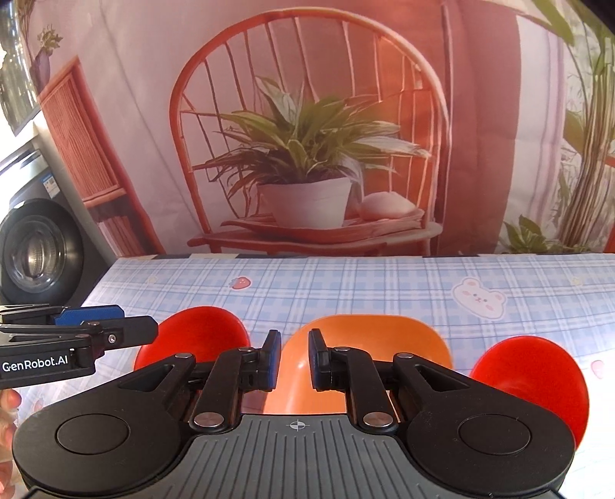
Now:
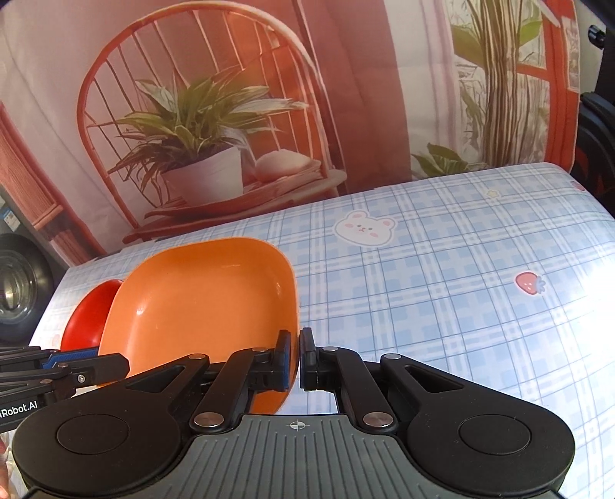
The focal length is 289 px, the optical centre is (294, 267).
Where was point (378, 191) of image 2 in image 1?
[485, 260]
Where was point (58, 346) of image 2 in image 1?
hidden
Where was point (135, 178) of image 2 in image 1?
[225, 182]
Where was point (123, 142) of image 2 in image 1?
[222, 139]
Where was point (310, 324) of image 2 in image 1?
hidden
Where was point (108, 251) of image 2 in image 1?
[167, 252]
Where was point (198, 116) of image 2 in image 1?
[319, 135]
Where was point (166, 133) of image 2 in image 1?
[277, 143]
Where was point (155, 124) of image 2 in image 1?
[266, 130]
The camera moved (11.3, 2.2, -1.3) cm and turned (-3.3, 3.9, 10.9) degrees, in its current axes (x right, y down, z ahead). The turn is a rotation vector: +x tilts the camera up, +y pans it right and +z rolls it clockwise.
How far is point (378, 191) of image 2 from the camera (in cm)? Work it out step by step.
Match in image 1: (485, 260)
Lens distortion: too large to triangulate
Depth ≈ 33.8 cm
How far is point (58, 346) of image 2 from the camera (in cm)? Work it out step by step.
Match in image 1: hidden, so can't triangulate
Depth ≈ 32.5 cm
